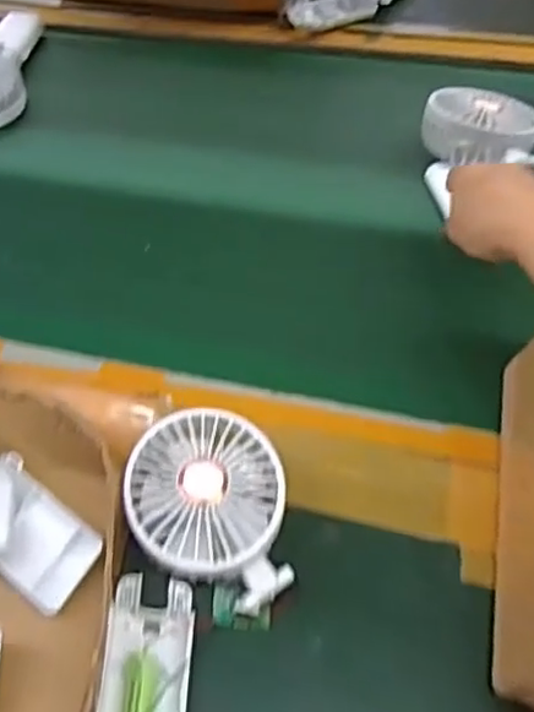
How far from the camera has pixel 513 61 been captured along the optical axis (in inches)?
27.09

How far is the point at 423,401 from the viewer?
71.7 centimetres

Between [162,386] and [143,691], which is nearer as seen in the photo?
[143,691]

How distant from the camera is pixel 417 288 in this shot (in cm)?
71.3

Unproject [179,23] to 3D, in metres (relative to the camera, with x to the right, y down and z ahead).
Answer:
(-0.092, -0.359, 0.728)

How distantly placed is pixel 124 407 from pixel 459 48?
0.49 m

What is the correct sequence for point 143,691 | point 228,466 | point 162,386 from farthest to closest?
point 162,386 > point 228,466 > point 143,691

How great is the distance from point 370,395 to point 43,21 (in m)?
0.51

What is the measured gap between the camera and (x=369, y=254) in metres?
0.72

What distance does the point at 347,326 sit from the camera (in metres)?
0.73

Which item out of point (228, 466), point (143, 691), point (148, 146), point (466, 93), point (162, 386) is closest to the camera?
point (143, 691)

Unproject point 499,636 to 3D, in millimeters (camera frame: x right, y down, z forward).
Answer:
(113, 135, 429)

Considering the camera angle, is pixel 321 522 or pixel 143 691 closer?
pixel 143 691

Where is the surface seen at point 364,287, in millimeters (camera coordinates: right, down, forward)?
(91, -70, 722)

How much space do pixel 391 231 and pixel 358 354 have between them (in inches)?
4.82

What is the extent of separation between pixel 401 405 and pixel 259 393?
25.7 cm

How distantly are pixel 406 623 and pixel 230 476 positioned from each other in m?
0.12

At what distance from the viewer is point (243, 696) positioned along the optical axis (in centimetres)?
41.2

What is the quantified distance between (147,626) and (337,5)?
636 mm

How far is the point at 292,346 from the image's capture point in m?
0.73

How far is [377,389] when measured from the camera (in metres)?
0.72

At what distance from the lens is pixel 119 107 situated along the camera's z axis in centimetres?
68.6

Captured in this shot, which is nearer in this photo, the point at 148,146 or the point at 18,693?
the point at 18,693
